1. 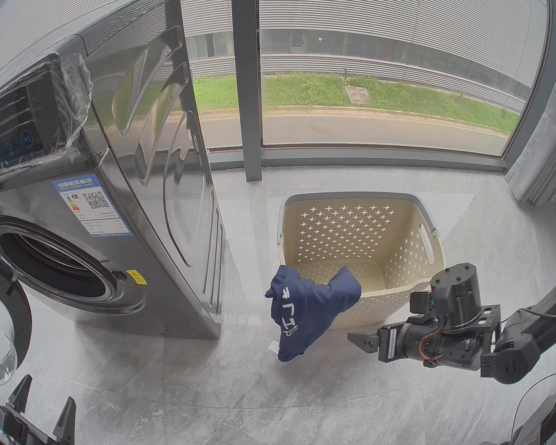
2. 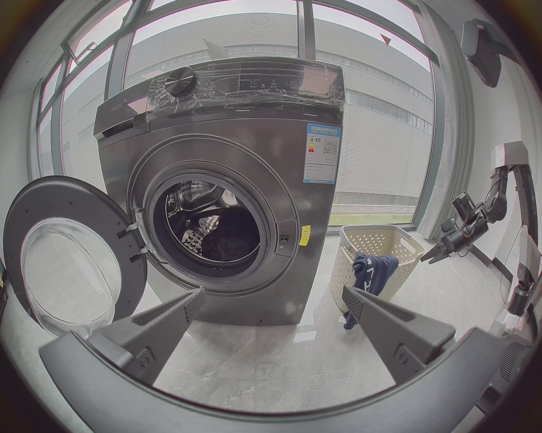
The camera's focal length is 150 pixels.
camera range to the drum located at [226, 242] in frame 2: 48 centimeters
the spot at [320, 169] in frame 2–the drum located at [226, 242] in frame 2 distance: 37 centimeters
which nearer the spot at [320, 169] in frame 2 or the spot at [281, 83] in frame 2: The spot at [281, 83] in frame 2
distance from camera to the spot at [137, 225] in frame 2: 30 centimeters
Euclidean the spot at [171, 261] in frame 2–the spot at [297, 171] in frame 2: 42 centimeters
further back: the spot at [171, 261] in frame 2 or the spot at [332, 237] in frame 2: The spot at [332, 237] in frame 2
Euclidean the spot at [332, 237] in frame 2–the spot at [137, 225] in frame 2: 123 centimeters
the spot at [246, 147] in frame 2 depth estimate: 24 centimeters
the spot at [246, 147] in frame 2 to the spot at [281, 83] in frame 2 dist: 13 centimeters
